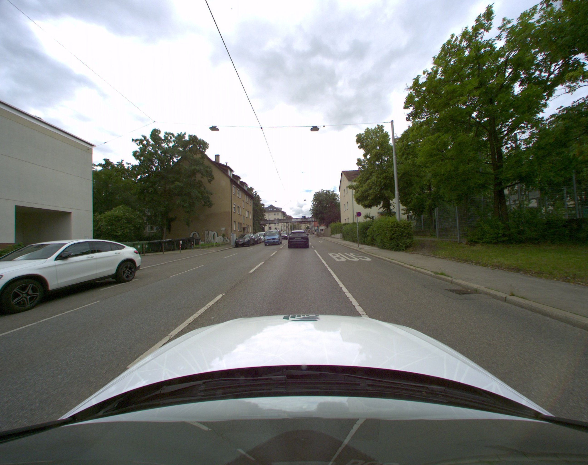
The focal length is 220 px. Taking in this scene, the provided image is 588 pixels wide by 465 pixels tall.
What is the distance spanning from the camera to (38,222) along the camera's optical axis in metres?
17.6

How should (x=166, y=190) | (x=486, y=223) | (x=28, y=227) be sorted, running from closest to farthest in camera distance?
(x=486, y=223)
(x=28, y=227)
(x=166, y=190)

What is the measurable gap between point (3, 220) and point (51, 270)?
14217 mm

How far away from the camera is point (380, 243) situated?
53.1ft

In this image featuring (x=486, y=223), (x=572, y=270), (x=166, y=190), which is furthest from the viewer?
(x=166, y=190)

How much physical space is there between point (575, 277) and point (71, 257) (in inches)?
508

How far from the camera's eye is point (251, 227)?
154ft

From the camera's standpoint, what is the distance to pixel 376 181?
22427mm

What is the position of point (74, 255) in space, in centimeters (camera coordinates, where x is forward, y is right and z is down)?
(617, -628, 68)

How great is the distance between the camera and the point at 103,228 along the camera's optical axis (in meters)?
26.2

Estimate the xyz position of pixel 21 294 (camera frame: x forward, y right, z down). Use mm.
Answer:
(4992, -6275, 1425)

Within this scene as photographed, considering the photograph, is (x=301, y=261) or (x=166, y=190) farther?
(x=166, y=190)

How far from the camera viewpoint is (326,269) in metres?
8.70

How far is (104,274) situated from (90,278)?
43 cm

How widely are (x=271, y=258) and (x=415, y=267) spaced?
7.68m

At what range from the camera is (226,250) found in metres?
23.3

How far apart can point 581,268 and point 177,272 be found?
12.9 metres

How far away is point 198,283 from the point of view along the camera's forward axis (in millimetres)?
6844

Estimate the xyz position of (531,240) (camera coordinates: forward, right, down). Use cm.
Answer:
(1040, 1102, 41)

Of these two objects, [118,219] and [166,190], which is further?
[166,190]

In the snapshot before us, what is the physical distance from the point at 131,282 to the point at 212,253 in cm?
1182

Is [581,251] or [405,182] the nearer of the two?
[581,251]

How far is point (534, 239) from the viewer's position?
10.4 m
